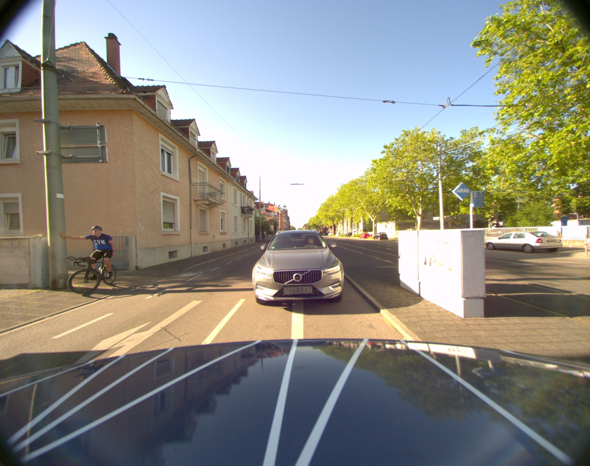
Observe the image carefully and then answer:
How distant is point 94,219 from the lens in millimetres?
9212

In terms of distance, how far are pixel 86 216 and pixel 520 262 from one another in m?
19.7

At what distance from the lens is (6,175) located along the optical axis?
30.1ft

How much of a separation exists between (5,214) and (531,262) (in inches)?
944

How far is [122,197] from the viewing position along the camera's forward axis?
918 cm

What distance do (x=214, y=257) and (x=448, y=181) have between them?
1295 inches

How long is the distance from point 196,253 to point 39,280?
8.76m

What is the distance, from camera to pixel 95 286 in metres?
5.92

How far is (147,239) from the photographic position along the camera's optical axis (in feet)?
32.9

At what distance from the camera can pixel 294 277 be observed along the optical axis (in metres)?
3.79

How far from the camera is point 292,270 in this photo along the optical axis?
3951 millimetres

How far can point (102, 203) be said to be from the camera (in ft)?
30.2

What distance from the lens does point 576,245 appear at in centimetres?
1449

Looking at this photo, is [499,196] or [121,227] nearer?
[121,227]

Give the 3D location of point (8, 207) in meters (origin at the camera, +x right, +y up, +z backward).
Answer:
(-13.10, 1.26, -9.43)

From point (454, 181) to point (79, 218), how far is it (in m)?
36.8

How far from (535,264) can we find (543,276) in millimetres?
3571

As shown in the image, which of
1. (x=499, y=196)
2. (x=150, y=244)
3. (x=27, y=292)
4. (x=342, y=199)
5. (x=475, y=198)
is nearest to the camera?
(x=27, y=292)

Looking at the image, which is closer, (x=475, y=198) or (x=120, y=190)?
(x=120, y=190)

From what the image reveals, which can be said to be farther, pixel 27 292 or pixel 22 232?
pixel 22 232

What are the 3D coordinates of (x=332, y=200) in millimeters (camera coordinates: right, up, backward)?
(12965, 12475, -73827)

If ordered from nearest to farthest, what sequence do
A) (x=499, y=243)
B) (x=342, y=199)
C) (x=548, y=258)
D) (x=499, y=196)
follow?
1. (x=548, y=258)
2. (x=499, y=243)
3. (x=499, y=196)
4. (x=342, y=199)

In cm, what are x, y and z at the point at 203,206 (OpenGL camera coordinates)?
(-713, 225, -1597)
